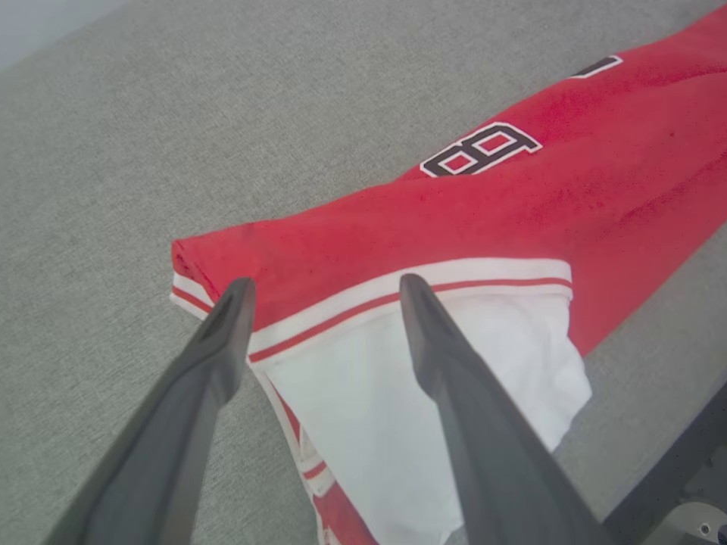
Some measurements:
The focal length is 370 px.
Q: How far is the garment seen at column 544, row 188 from where the picture was taken?
(A) 86.8 centimetres (B) 42.5 centimetres (C) 20.8 centimetres
A: C
Q: How far into the scene is the point at column 157, row 38, counting from the camera?
(A) 52.1 centimetres (B) 27.3 centimetres
A: B
Q: For this image, determine the depth of the point at column 403, row 453.
(A) 24.8 centimetres (B) 16.7 centimetres
A: B
Q: Depth of the point at column 88, row 169 from the viewer?
(A) 22.6 centimetres (B) 37.1 centimetres
A: A
Q: From where this photo was taken, how far away is the point at column 401, row 200?
(A) 2.1 centimetres (B) 4.5 centimetres (C) 9.4 centimetres (D) 19.9 centimetres
A: D
Q: Say the depth of the point at column 109, row 244.
(A) 57.3 centimetres (B) 20.9 centimetres (C) 12.6 centimetres (D) 34.6 centimetres
A: B
